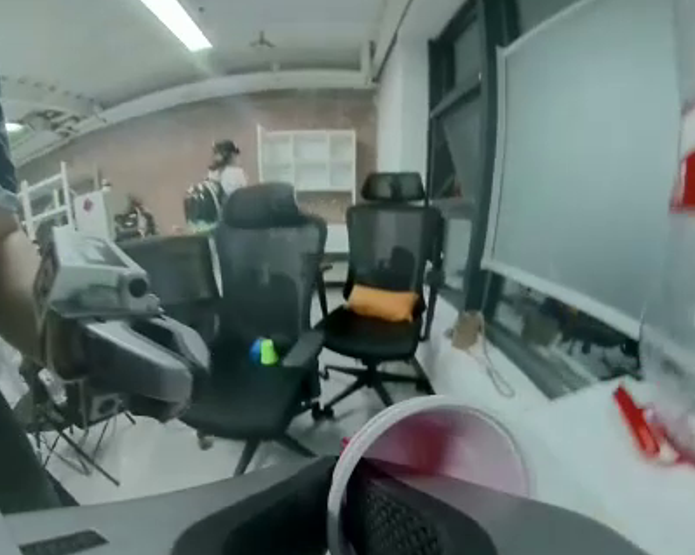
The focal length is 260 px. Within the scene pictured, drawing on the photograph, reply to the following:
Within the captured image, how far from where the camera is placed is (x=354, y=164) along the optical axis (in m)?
2.992

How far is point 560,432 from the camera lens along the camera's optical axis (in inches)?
8.48

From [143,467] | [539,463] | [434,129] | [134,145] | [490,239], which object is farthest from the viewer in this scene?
[134,145]

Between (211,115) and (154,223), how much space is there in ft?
4.831

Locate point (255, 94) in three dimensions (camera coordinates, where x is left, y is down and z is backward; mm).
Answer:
(1061, -2187, -2804)

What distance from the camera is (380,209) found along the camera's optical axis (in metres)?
1.429

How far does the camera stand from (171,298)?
99.0cm

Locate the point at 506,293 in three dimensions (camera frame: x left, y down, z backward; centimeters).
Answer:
(-96.1, 6.8, -145.6)

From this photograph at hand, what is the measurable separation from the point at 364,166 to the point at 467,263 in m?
2.056

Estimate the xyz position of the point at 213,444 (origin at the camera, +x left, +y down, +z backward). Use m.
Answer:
(0.644, 0.763, -0.995)

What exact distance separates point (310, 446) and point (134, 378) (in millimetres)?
1152

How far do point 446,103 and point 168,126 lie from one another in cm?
307.5

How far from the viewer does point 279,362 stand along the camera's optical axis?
0.988 meters

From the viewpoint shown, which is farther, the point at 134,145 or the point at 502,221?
the point at 134,145

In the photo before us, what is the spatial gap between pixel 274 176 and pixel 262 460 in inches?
111.57

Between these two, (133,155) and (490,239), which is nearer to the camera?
(490,239)

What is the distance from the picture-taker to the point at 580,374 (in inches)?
36.85

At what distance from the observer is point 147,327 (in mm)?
194

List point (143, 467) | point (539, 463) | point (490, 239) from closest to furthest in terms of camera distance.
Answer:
point (539, 463) → point (143, 467) → point (490, 239)

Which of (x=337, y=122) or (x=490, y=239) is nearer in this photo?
(x=490, y=239)

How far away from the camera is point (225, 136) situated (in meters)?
2.868

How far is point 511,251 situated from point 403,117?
154.9cm

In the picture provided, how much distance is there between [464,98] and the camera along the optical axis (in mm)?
1607
